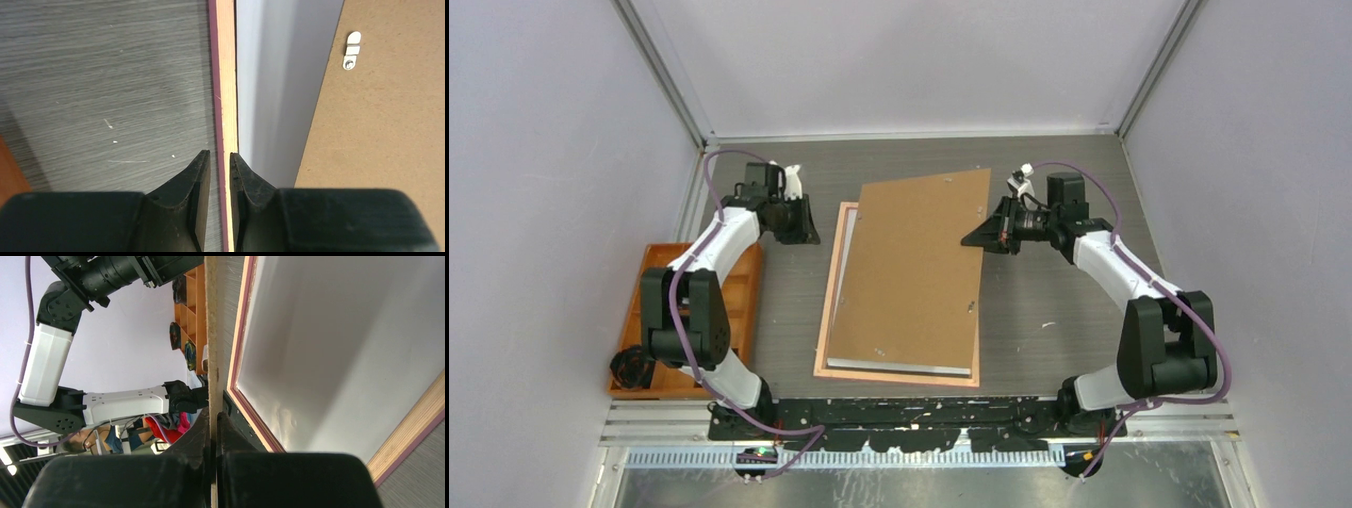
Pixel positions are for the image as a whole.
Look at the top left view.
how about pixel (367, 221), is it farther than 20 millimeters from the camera yes
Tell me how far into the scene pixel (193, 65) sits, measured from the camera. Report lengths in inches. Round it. 8 inches
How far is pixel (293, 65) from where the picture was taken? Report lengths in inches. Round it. 9 inches
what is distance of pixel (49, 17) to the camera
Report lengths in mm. 160 millimeters
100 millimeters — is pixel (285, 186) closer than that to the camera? no
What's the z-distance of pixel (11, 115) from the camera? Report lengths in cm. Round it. 17 centimeters
